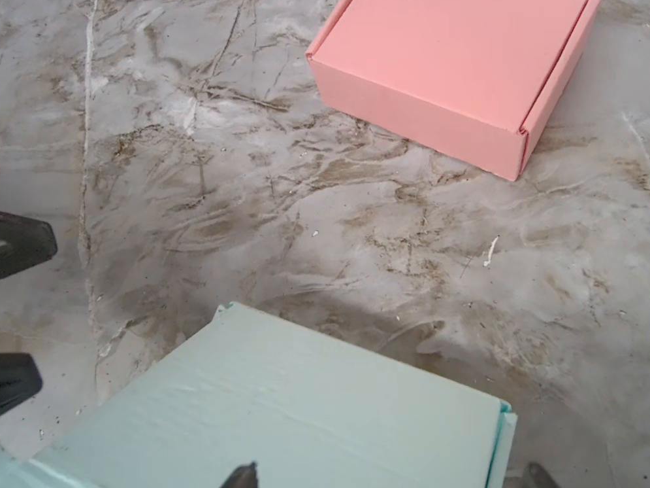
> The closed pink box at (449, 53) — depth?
It's 25.3cm away.
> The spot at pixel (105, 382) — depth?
It's 29.7cm away.
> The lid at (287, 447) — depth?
It's 16.3cm away.
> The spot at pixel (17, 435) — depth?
It's 30.3cm away.
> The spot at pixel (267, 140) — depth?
It's 32.8cm away.
